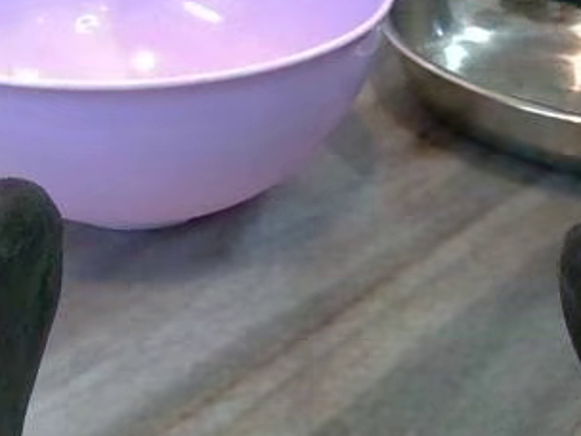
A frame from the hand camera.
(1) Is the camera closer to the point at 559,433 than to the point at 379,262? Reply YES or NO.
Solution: YES.
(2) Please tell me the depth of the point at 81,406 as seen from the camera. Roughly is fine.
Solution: Roughly 7in.
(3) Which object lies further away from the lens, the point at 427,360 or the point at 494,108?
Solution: The point at 494,108 is the more distant one.
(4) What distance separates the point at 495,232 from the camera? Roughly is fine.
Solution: It's about 9in away.
